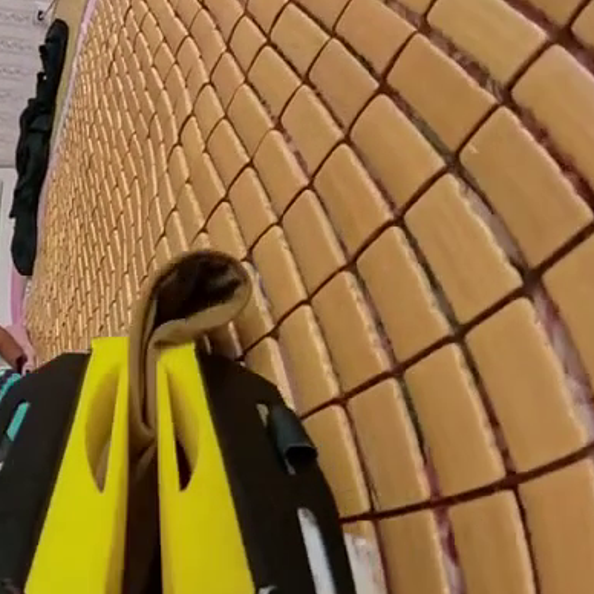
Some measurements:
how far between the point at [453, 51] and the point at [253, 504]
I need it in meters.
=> 0.129 m
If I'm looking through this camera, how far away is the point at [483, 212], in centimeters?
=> 11.3 cm
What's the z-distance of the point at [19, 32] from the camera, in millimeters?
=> 1268 mm
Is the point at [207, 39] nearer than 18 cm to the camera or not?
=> No
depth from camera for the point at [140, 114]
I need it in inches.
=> 13.7 in
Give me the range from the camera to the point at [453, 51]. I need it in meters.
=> 0.117 m
